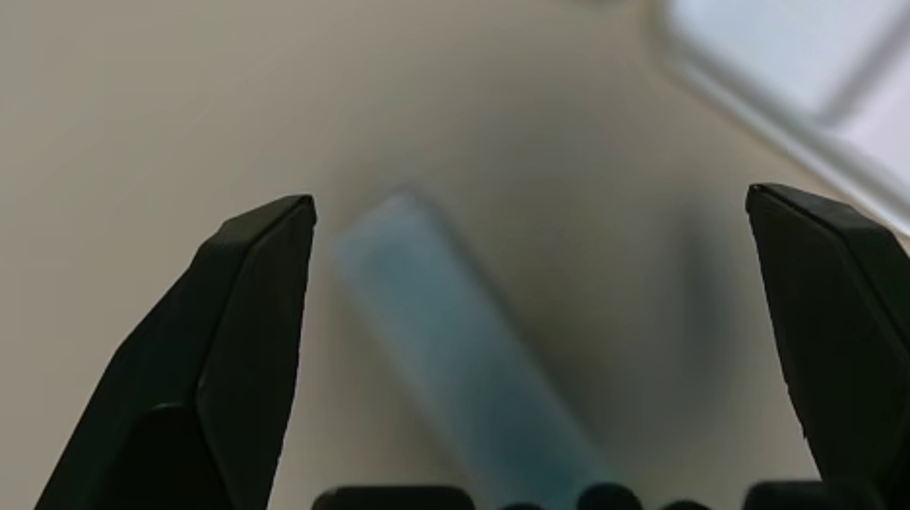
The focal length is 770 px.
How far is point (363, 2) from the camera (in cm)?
19.5
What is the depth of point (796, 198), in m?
0.111
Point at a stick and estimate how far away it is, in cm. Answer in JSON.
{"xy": [460, 355], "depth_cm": 17.1}
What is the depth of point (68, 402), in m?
0.188
